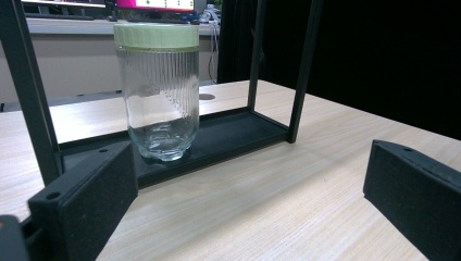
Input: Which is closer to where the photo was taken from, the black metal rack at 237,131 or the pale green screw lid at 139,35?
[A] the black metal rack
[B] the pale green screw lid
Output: B
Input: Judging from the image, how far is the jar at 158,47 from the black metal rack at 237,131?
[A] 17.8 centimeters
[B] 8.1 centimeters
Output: A
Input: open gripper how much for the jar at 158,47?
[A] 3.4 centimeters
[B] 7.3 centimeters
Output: B
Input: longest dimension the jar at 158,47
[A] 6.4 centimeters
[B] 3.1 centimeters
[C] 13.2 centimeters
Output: C
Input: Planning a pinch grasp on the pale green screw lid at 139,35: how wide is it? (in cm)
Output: 1.8 centimeters
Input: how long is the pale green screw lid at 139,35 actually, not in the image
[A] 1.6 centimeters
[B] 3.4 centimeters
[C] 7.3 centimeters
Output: C
